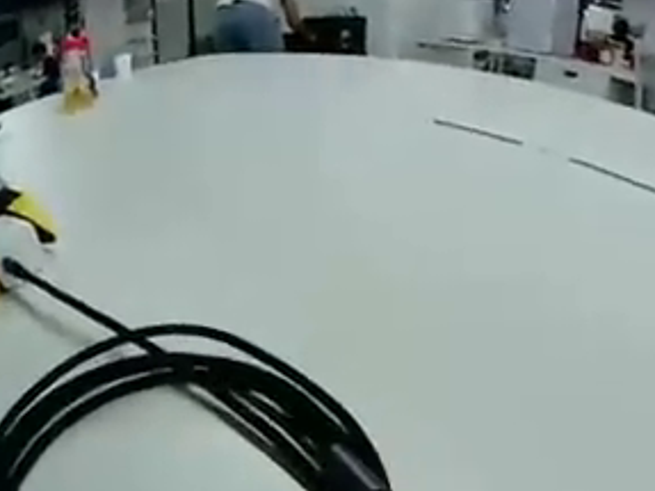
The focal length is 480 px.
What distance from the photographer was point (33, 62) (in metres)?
5.731

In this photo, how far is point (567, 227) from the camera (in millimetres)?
307

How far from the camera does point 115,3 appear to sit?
623.8 centimetres

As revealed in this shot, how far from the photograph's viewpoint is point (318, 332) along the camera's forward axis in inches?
8.24

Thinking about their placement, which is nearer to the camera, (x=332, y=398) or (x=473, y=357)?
(x=332, y=398)

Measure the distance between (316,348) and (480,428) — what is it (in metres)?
0.077

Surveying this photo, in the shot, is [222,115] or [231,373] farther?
[222,115]

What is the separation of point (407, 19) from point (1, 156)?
3033mm

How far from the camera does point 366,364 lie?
0.189 m

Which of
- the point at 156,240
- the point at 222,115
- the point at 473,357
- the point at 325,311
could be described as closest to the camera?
the point at 473,357

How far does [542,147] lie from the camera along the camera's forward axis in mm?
499

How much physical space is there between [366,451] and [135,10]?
7.938 meters

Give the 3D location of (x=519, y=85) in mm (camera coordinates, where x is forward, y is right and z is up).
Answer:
(964, 405, 371)

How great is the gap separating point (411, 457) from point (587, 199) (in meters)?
0.305

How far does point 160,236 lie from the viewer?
309 mm

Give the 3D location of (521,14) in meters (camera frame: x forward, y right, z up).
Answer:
(2.368, 1.038, 1.376)

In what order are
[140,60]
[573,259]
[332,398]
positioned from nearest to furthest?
[332,398]
[573,259]
[140,60]

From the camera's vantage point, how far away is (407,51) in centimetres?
322.7

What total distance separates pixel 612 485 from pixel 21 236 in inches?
13.81

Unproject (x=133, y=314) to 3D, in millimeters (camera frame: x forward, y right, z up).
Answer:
(230, -99, -31)

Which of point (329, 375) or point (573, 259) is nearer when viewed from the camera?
point (329, 375)

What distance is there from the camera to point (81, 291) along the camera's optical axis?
25.5 centimetres

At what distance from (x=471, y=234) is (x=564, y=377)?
0.436ft
